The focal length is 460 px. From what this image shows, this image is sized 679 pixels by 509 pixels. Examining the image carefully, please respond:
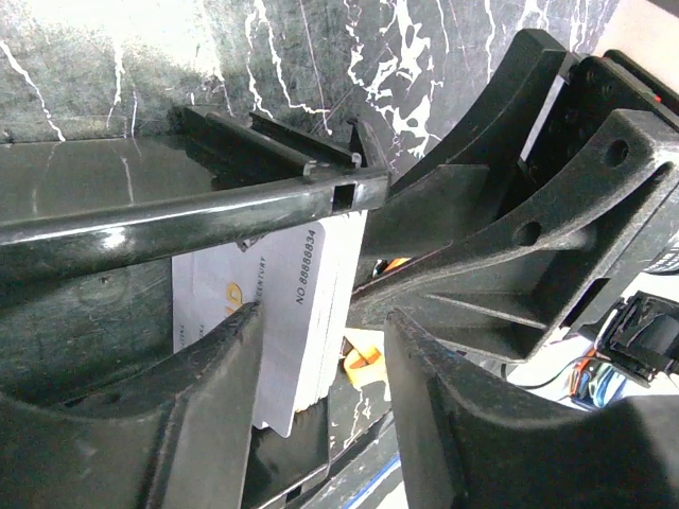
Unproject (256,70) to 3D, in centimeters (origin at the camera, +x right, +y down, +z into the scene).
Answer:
(-3.0, -6.6, 16.5)

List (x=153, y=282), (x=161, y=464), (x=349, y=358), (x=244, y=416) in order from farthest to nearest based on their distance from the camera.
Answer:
(x=349, y=358) > (x=153, y=282) > (x=244, y=416) > (x=161, y=464)

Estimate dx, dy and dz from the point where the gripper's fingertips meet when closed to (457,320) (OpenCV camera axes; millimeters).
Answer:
(54, 8, 38)

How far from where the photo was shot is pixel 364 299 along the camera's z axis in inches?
6.79

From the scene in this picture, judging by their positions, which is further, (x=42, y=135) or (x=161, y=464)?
(x=42, y=135)

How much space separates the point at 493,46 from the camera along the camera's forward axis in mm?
255

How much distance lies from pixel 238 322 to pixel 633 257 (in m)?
0.128

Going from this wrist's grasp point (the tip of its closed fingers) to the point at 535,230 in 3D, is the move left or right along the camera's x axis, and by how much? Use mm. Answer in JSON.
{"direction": "right", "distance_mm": 69}

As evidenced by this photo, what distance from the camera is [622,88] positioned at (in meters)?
0.143

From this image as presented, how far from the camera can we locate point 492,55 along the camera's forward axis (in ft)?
0.846

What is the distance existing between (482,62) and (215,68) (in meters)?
0.161

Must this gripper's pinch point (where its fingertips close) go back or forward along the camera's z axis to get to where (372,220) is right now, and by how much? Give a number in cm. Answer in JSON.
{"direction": "forward", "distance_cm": 4.5}

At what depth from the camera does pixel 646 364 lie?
45.6 centimetres

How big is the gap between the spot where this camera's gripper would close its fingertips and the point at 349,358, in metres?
0.151

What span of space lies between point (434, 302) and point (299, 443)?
0.241 feet

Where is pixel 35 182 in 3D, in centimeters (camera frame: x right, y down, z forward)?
(-6.6, -1.6, 9.7)

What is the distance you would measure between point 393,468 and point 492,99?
386 millimetres

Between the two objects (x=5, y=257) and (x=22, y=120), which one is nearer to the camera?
(x=5, y=257)

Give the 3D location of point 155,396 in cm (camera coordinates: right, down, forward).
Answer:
(-3.0, 2.3, 7.4)

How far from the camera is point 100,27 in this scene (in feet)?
0.418

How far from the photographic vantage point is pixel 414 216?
7.68 inches

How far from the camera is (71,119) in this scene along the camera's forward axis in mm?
132

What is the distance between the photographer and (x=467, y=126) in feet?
0.590

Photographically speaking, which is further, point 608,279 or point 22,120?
point 608,279

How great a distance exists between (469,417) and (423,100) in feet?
0.662

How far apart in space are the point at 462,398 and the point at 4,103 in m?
0.135

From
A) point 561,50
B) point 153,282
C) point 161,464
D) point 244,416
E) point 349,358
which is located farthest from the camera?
point 349,358
